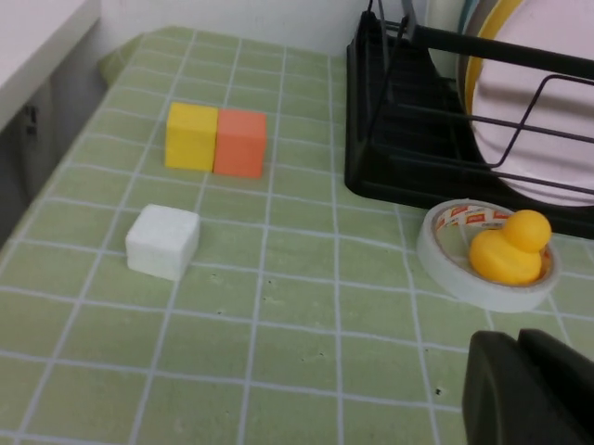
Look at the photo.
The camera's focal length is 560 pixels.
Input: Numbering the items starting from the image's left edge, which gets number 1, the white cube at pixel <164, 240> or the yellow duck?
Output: the white cube
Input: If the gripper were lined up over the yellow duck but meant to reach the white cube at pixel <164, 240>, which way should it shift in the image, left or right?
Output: left
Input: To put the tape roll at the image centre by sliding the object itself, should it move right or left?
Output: left
